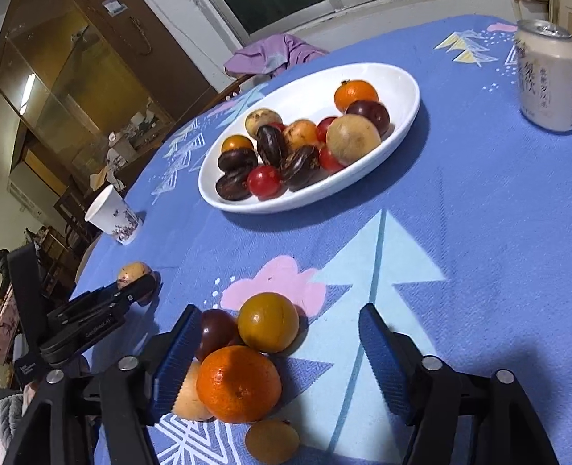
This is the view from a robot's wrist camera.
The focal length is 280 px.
proximity winner the spot at (59, 181) vs the spot at (393, 368): The spot at (393, 368).
depth of the spot at (102, 162): 1570 millimeters.
estimated depth of the spot at (62, 212): 1550 millimeters.
closer one (the spot at (78, 341), the spot at (311, 43)): The spot at (78, 341).
